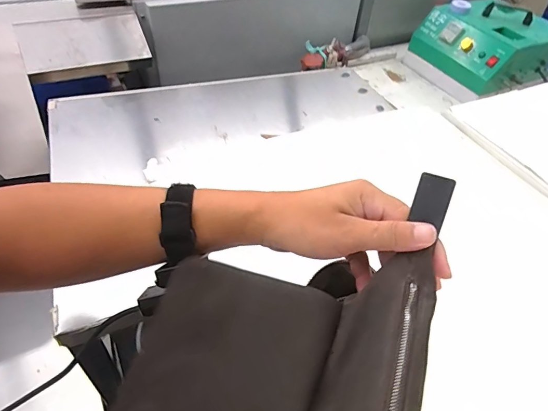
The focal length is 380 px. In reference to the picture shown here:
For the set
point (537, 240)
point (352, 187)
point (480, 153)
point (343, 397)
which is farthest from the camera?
point (480, 153)

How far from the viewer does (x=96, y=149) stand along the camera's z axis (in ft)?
2.191

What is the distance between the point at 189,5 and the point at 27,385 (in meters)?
0.906

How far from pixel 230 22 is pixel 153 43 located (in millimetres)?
216

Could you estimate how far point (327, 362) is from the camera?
25.4 centimetres

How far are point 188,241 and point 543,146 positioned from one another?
739mm

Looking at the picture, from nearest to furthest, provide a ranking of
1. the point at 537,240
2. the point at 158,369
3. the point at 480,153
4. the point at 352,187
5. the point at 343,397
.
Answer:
the point at 343,397 → the point at 158,369 → the point at 352,187 → the point at 537,240 → the point at 480,153

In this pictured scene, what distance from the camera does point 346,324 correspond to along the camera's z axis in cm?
26.4

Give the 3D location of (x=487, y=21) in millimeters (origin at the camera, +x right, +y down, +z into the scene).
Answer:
(637, -550, 1126)

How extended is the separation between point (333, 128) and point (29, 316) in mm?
650

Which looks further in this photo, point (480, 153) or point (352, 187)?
point (480, 153)

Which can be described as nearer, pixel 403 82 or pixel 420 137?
pixel 420 137

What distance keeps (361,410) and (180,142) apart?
1.829 ft

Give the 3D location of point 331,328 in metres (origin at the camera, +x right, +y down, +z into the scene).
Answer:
(0.039, 0.084, 0.262)

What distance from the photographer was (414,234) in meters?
0.277

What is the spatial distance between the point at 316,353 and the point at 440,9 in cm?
120.8

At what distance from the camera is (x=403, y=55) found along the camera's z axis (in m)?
1.268

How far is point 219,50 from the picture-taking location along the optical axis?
1.100 m

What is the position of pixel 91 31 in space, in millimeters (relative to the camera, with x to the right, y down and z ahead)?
(-430, -409, 903)

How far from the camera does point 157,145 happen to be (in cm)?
67.6

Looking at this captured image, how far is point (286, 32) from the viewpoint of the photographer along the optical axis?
1.150m

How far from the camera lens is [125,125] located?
701 millimetres

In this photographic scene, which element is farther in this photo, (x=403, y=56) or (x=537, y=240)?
(x=403, y=56)
